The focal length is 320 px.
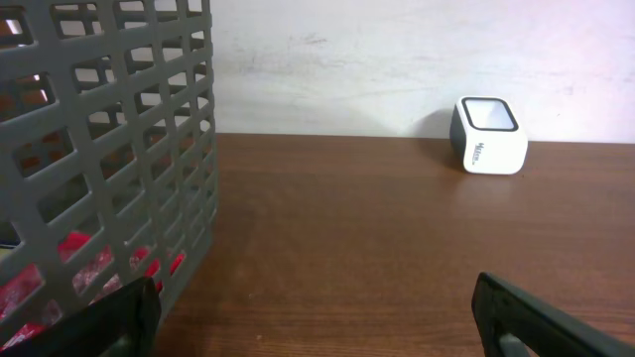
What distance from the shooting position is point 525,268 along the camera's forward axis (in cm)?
33.1

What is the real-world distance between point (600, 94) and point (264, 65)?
60.2 centimetres

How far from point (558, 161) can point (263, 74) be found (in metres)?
0.535

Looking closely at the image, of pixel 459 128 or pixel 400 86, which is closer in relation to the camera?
pixel 459 128

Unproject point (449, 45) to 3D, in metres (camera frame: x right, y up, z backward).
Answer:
(0.224, 0.227, -0.542)

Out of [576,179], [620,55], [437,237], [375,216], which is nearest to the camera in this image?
[437,237]

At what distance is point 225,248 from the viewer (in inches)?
13.90

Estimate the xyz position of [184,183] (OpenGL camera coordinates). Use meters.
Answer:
(-0.106, -0.004, -0.255)

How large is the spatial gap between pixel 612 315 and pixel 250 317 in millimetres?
320

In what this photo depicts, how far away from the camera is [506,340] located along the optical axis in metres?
0.080

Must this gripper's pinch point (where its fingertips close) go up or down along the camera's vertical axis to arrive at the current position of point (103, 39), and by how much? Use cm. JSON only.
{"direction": "up", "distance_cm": 9.8}

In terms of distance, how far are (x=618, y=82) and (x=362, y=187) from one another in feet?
1.643

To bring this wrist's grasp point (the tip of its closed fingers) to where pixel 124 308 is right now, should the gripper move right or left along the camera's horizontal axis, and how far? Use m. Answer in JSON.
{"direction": "left", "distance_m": 0.046}

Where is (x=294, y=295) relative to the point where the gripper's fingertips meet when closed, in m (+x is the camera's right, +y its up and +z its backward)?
(-0.021, -0.075, -0.205)

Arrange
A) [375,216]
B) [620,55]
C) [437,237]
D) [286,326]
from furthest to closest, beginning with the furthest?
[620,55] → [375,216] → [437,237] → [286,326]

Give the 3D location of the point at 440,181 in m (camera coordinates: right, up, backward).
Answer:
(0.183, -0.004, -0.480)

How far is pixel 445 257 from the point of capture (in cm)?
34.4

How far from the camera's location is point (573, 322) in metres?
0.067

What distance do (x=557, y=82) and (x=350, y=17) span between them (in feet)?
1.252

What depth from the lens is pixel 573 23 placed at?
0.512 m

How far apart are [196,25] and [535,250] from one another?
401 millimetres

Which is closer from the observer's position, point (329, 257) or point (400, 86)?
point (329, 257)

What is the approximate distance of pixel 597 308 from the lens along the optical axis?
28.9 centimetres

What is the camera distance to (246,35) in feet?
1.827

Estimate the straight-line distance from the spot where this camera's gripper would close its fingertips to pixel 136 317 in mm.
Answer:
48

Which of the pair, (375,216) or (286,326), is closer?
(286,326)

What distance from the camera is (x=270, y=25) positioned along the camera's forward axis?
1.790 ft
